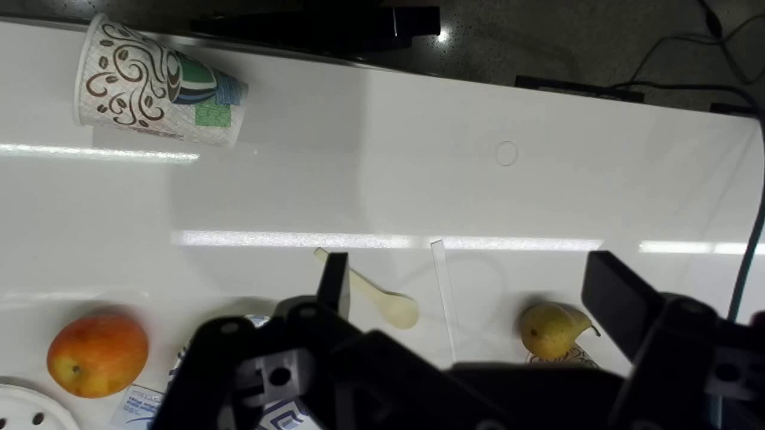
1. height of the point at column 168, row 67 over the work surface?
It's 63 mm up.
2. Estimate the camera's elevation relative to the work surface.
It's 445 mm up.
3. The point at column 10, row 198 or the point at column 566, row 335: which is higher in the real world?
The point at column 566, row 335 is higher.
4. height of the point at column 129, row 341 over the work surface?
It's 41 mm up.
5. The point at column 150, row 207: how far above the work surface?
Its height is 0 mm.
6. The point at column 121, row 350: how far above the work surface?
It's 51 mm up.
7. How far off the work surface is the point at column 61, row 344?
Its height is 47 mm.
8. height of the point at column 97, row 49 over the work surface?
It's 82 mm up.
